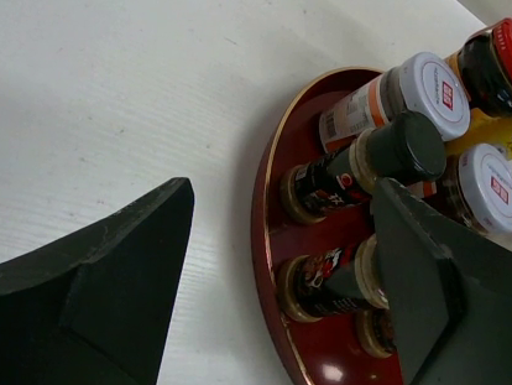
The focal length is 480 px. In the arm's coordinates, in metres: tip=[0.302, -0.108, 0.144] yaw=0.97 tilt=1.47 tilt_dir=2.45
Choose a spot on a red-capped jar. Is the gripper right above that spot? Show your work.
Red-capped jar: pixel (510, 60)
Going straight down, the gripper lands at: (112, 277)
Offset right in the picture ~ 0.182 m
Offset up in the picture ~ 0.144 m
Picture right, in the arm's axes = (cos(yaw), sin(yaw)) = (cos(0.97), sin(0.97)) = (0.565, 0.825)
Picture up, in the arm's axes = (-sin(yaw), cos(yaw)) = (-0.825, 0.565)
Move = offset right * picture right + offset up * picture up = 0.182 * (0.565, 0.825) + 0.144 * (-0.825, 0.565) = (-0.016, 0.232) m
Goal = tip + move = (0.302, -0.108) + (-0.016, 0.232) = (0.286, 0.124) m
Distance to move = sqrt((-0.016)**2 + 0.232**2) = 0.233 m
Lined up (within 0.02 m)? 0.233 >= 0.02, so no
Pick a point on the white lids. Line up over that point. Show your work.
White lids: pixel (435, 92)
Going straight down, the gripper lands at: (112, 277)
Offset right in the picture ~ 0.146 m
Offset up in the picture ~ 0.122 m
Picture right, in the arm's axes = (cos(yaw), sin(yaw)) = (cos(0.97), sin(0.97)) = (0.565, 0.825)
Picture up, in the arm's axes = (-sin(yaw), cos(yaw)) = (-0.825, 0.565)
Move = offset right * picture right + offset up * picture up = 0.146 * (0.565, 0.825) + 0.122 * (-0.825, 0.565) = (-0.018, 0.189) m
Goal = tip + move = (0.302, -0.108) + (-0.018, 0.189) = (0.284, 0.081) m
Distance to move = sqrt((-0.018)**2 + 0.189**2) = 0.190 m
Lined up to begin with (within 0.02 m)? 0.190 >= 0.02, so no
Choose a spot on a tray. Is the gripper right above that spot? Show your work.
Tray: pixel (330, 365)
Going straight down, the gripper lands at: (112, 277)
Offset right in the picture ~ 0.144 m
Offset up in the picture ~ -0.030 m
Picture right, in the arm's axes = (cos(yaw), sin(yaw)) = (cos(0.97), sin(0.97)) = (0.565, 0.825)
Picture up, in the arm's axes = (-sin(yaw), cos(yaw)) = (-0.825, 0.565)
Move = offset right * picture right + offset up * picture up = 0.144 * (0.565, 0.825) + (-0.030) * (-0.825, 0.565) = (0.106, 0.102) m
Goal = tip + move = (0.302, -0.108) + (0.106, 0.102) = (0.408, -0.006) m
Distance to move = sqrt(0.106**2 + 0.102**2) = 0.147 m
Lined up (within 0.02 m)? 0.147 >= 0.02, so no
